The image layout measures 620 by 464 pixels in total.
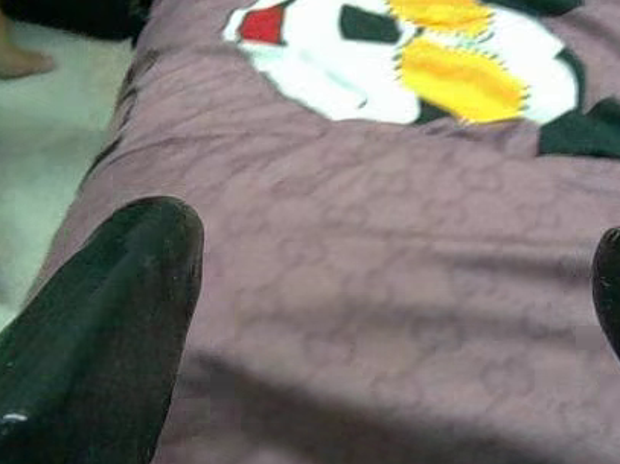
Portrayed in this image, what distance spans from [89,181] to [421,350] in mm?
190

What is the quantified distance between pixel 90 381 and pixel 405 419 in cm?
14.3

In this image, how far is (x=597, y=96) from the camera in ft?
1.015

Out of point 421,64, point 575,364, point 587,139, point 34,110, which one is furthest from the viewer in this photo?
point 34,110

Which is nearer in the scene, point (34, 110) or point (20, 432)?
point (20, 432)

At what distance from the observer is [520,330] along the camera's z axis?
0.191 meters

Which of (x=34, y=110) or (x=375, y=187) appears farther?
(x=34, y=110)

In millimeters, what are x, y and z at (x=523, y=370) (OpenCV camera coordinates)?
(66, 43, 189)

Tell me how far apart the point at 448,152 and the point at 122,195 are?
0.449ft

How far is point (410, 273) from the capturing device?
199mm

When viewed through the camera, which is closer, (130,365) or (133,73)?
(130,365)

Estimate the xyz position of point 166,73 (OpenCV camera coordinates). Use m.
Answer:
(-0.073, -0.082, 0.324)

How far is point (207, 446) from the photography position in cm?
20.7

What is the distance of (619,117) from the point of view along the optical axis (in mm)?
295

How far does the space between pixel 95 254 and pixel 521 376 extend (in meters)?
0.148

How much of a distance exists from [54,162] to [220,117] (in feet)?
2.195

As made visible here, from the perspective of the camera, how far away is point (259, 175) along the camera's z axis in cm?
24.5

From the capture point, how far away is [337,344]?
0.190 m

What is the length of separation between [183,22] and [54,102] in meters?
0.670

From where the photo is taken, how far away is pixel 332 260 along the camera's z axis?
204 millimetres

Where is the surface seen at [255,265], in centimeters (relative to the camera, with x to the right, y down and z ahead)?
(-1.8, 1.1, 20.8)

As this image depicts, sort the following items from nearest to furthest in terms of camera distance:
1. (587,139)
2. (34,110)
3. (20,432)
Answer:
1. (20,432)
2. (587,139)
3. (34,110)

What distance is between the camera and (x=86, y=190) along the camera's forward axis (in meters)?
0.297
